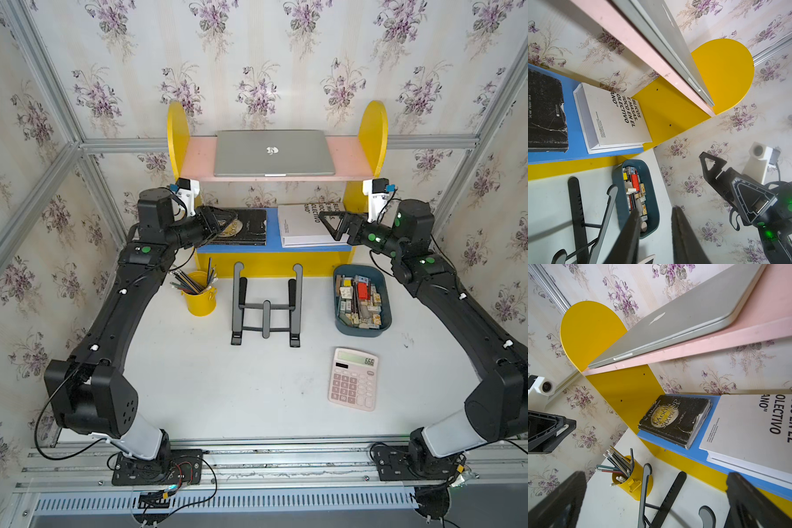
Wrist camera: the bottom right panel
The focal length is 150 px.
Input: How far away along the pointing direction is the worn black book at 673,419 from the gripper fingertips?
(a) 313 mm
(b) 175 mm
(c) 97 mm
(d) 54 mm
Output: (a) 313 mm
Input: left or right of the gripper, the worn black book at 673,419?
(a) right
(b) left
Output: (a) right
